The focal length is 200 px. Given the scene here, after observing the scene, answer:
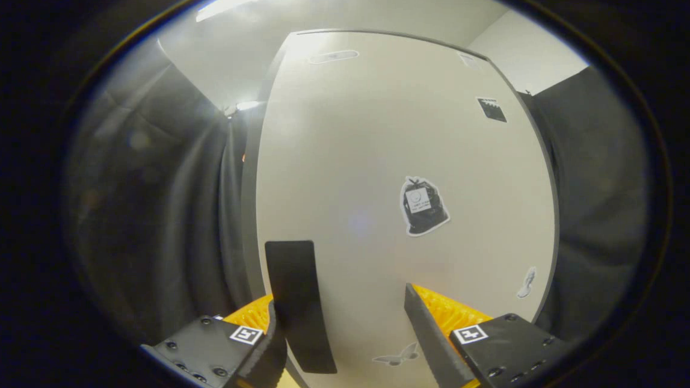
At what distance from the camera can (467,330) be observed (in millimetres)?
56

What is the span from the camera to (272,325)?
0.079m

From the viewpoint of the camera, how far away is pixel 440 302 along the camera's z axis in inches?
3.89

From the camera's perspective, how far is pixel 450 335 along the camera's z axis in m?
0.058

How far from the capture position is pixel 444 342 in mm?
56

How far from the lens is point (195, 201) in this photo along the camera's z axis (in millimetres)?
591

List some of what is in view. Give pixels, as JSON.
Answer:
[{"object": "black vertical handle", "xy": [299, 305]}]

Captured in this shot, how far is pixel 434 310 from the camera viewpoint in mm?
92
